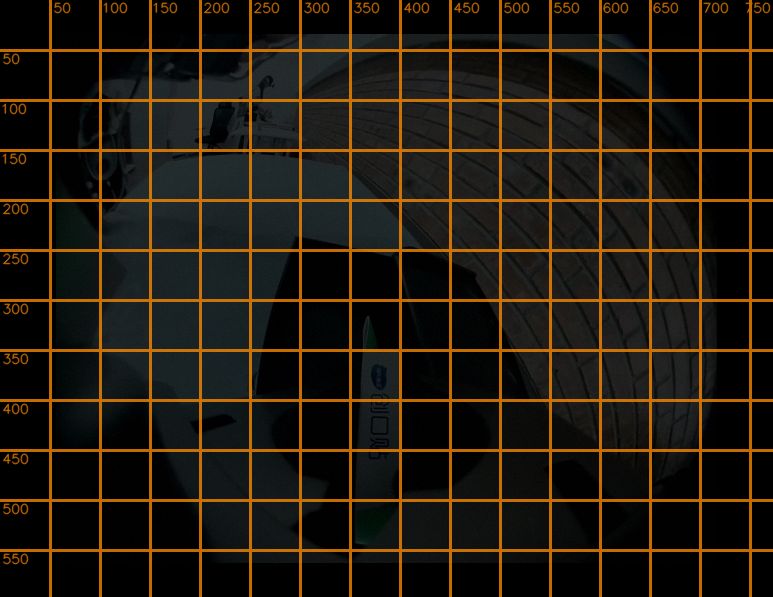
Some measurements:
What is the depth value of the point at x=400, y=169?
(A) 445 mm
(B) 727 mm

A

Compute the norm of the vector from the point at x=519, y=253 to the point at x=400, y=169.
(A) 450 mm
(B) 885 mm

A

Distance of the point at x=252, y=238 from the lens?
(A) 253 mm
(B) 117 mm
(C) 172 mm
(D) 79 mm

C

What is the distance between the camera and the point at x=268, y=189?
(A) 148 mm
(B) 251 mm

B

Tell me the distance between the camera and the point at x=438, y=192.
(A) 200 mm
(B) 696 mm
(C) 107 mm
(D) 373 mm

D

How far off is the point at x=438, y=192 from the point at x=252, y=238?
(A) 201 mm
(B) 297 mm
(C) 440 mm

C

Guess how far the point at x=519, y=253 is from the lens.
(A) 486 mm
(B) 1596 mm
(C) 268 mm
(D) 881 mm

C

